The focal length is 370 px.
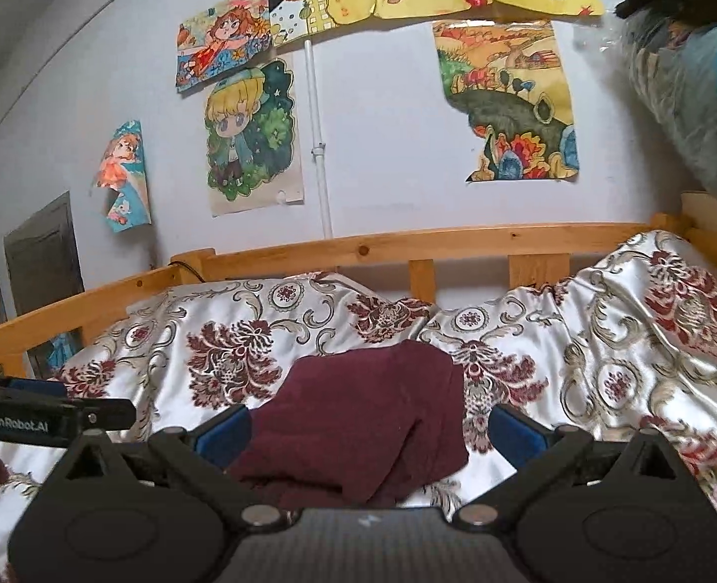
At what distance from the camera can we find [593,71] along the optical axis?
0.532 m

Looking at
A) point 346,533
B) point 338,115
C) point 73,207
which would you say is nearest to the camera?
point 346,533

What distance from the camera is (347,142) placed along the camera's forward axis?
2.366ft

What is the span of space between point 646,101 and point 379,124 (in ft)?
1.727

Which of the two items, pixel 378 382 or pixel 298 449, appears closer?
pixel 298 449

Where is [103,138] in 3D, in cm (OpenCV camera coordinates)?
(-81.9, -50.6, 90.8)

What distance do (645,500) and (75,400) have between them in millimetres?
228

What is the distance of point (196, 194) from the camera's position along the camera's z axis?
2.768 feet

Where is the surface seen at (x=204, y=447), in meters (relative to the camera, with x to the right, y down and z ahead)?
(-0.042, 0.041, 0.088)

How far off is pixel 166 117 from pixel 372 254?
695 millimetres

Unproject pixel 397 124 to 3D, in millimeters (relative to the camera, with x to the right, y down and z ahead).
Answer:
(76, -336, 685)

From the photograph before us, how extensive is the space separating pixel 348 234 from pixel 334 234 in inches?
1.26

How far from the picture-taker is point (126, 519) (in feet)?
0.145

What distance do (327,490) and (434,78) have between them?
0.716 m

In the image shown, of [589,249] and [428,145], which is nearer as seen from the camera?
[589,249]

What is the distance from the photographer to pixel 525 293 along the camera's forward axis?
22.86 inches

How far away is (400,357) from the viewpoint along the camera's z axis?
0.437m

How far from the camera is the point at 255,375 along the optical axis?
533 mm

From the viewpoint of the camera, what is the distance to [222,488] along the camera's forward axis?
0.199ft

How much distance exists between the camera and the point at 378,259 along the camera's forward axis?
68.8 cm

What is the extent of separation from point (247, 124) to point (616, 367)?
2.763ft

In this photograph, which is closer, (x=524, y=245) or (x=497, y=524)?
(x=497, y=524)

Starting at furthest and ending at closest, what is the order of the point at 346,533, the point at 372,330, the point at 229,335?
the point at 372,330 > the point at 229,335 > the point at 346,533
